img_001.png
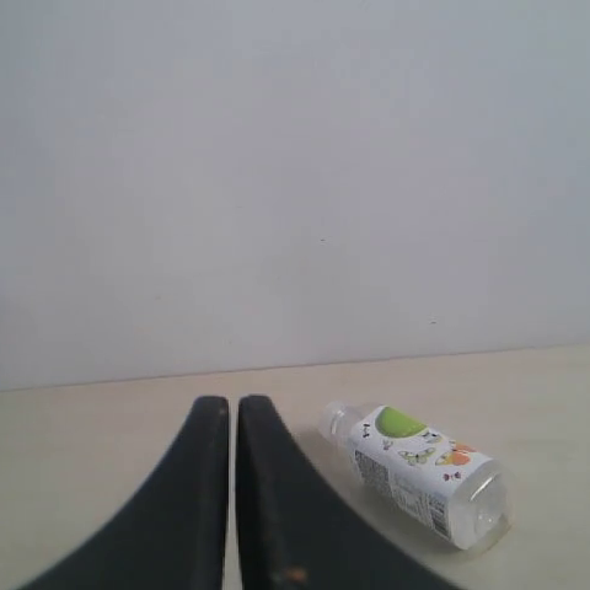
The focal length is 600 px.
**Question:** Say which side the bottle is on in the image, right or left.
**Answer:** right

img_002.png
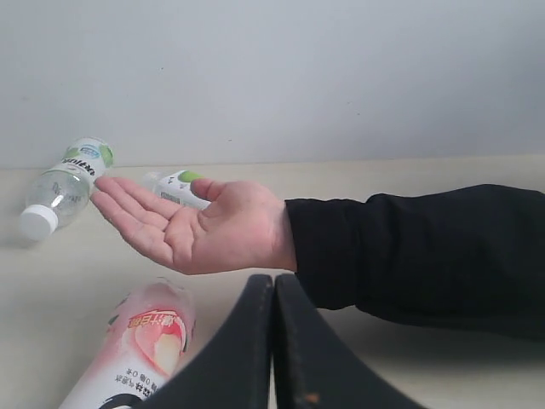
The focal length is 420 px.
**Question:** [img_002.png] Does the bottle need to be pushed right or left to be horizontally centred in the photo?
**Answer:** right

